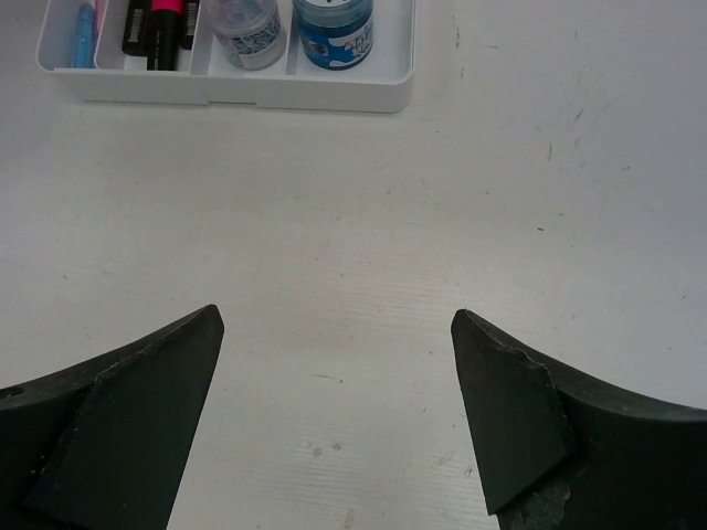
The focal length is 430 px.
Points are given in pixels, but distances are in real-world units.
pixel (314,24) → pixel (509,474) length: 0.342 metres.
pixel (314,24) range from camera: 0.333 metres.
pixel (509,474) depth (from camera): 0.097 metres.
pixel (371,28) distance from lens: 0.363 metres.
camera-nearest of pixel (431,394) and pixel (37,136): Pixel (431,394).
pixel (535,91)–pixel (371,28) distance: 0.152 metres.
